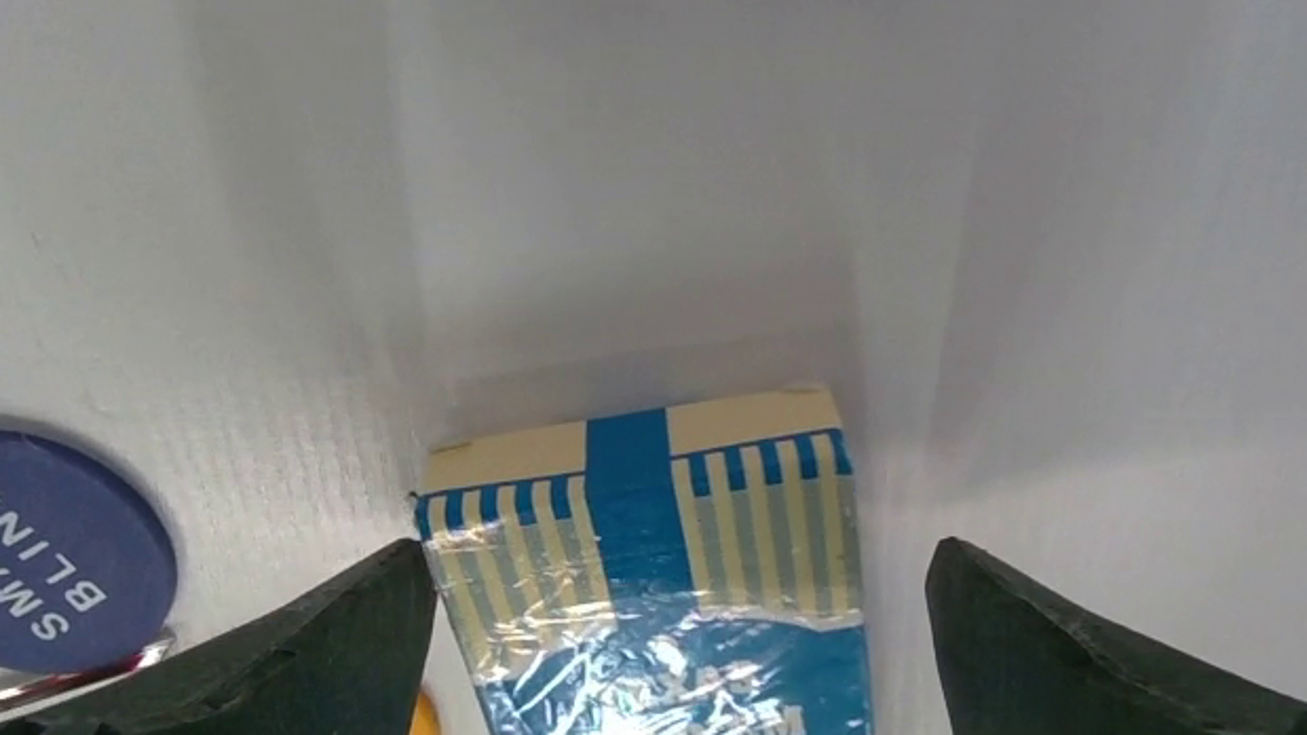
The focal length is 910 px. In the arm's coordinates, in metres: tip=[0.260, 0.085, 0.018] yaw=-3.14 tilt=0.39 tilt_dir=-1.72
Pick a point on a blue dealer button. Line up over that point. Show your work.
Blue dealer button: pixel (9, 535)
Going straight down, the gripper lands at: (682, 555)
Offset right in the image: about -0.110 m
Offset up in the image: about 0.002 m
Image right, in the arm's axes = (cos(yaw), sin(yaw)) = (cos(-3.14), sin(-3.14)) = (-1.000, -0.002)
Image up, in the arm's axes = (-sin(yaw), cos(yaw)) = (0.002, -1.000)
Move = offset right * image right + offset up * image up = -0.110 * (-1.000, -0.002) + 0.002 * (0.002, -1.000) = (0.110, -0.002) m
Goal = tip + move = (0.260, 0.085) + (0.110, -0.002) = (0.370, 0.083) m
Distance to move = sqrt(0.110^2 + (-0.002)^2) = 0.110 m
Lined up already (within 0.02 m)? 0.110 >= 0.02, so no
